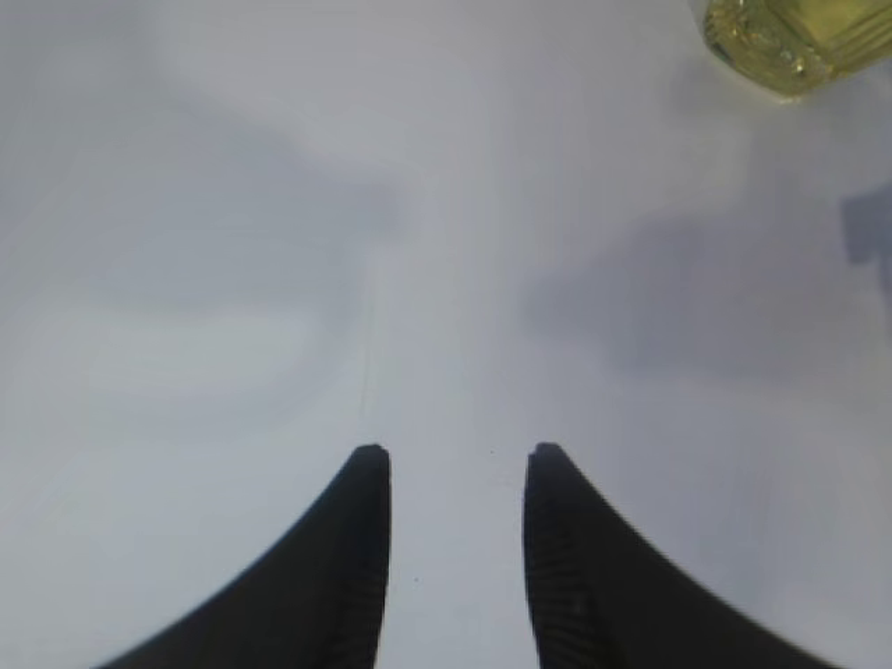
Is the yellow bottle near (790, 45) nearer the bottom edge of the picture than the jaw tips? No.
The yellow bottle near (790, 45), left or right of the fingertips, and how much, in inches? Right by 5.2 inches.
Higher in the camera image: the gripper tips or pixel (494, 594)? The gripper tips.
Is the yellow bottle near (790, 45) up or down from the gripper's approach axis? Up.
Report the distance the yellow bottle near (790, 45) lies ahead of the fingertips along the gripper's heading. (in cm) Around 19.2 centimetres.
